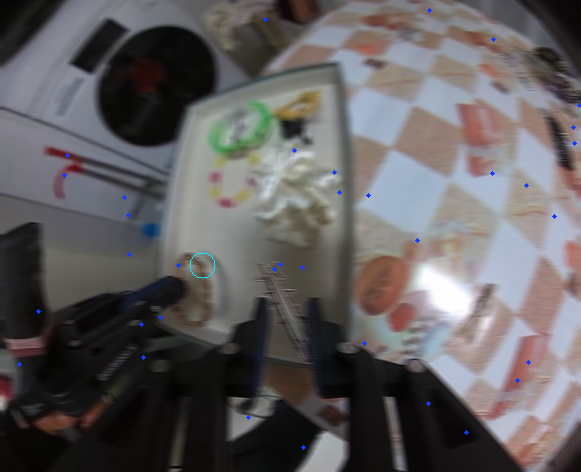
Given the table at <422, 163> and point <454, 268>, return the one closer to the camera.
point <454, 268>
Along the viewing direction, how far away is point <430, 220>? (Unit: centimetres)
16.8
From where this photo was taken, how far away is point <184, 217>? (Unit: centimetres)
26.6
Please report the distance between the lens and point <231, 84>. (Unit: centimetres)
83.6
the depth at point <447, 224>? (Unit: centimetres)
16.1
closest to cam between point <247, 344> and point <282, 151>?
point <247, 344>
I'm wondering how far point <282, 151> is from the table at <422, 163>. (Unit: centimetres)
13.2
